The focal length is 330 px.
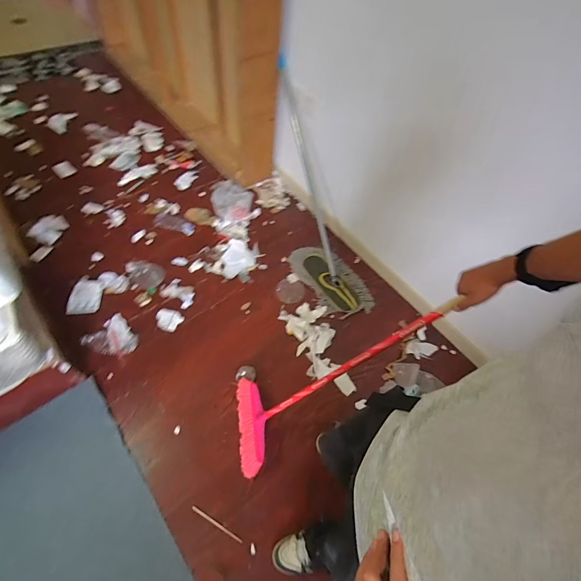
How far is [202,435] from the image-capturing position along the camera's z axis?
1227 millimetres

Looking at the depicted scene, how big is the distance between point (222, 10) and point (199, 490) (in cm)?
189.0

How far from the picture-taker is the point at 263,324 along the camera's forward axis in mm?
1500

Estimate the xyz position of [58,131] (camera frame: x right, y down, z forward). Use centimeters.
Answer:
(-150.8, -103.6, 216.4)

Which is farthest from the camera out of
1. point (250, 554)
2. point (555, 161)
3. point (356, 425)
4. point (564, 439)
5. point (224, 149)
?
point (224, 149)

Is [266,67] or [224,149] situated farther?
[224,149]

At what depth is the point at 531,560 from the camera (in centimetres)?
19.7

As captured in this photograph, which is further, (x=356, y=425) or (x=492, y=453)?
(x=356, y=425)

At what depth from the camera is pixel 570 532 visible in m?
0.173

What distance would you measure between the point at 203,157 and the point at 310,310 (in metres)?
1.269

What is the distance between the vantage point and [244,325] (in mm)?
1478

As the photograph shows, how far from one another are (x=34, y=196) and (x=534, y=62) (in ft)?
7.286

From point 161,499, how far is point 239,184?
162.1 centimetres

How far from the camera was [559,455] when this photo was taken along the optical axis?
206 millimetres

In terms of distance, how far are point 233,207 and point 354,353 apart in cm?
102.4

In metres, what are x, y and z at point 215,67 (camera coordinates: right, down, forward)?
(-0.399, -1.186, 1.772)

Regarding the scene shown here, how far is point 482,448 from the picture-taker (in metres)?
0.267

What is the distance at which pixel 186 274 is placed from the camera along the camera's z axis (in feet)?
5.271

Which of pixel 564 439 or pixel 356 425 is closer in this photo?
pixel 564 439

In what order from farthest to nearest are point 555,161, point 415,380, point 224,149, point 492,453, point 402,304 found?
point 224,149 → point 402,304 → point 415,380 → point 555,161 → point 492,453

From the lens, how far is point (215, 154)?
6.867 ft

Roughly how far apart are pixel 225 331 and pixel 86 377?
0.555 m

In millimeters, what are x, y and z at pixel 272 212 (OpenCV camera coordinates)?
(-101, -439, 1884)
